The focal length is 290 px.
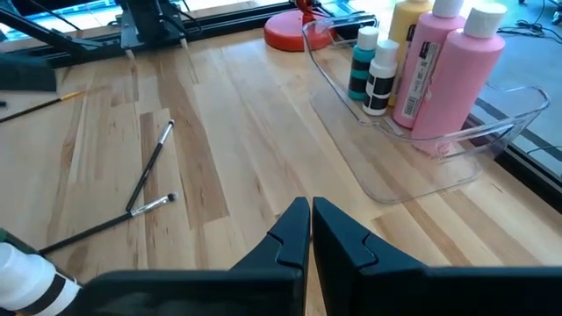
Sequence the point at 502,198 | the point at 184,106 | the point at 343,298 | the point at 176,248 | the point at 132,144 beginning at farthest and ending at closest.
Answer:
the point at 184,106 → the point at 132,144 → the point at 502,198 → the point at 176,248 → the point at 343,298

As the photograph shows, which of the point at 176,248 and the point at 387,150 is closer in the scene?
the point at 176,248

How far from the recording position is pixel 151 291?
0.033m

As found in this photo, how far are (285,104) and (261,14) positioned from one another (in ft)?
1.146

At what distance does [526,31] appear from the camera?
8.522ft

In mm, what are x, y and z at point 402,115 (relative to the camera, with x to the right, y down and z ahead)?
(161, -61, 386)

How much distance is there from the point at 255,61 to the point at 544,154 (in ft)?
1.485

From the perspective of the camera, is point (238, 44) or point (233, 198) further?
point (238, 44)

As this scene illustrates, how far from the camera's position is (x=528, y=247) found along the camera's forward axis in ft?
0.889

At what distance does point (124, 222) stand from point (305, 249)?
306 millimetres

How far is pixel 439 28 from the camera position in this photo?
29.5 cm

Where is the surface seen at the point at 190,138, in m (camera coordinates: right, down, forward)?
(-0.134, -0.030, 0.396)

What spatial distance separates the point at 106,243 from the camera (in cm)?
29.0

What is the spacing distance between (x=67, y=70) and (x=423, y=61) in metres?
0.626

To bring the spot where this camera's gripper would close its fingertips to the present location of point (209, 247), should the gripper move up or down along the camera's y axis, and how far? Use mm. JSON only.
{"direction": "down", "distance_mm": 70}

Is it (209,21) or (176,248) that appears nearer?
(176,248)

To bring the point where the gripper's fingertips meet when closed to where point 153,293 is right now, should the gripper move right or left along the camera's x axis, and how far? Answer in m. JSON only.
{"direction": "left", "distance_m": 0.026}

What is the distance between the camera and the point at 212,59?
549 millimetres

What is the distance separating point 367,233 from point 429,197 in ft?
0.924

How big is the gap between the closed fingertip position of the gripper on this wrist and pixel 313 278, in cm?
17.6

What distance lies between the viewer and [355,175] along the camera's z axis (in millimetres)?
340

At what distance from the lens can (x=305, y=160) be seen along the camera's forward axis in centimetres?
36.0

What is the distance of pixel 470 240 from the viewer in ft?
0.915

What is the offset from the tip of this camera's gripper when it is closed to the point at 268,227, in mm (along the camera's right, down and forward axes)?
(-29, 53, 188)

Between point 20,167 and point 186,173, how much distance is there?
8.96 inches

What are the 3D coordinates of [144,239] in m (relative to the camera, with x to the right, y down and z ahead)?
(-0.147, 0.083, 0.292)

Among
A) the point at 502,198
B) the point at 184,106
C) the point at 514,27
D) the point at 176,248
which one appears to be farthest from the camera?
the point at 514,27
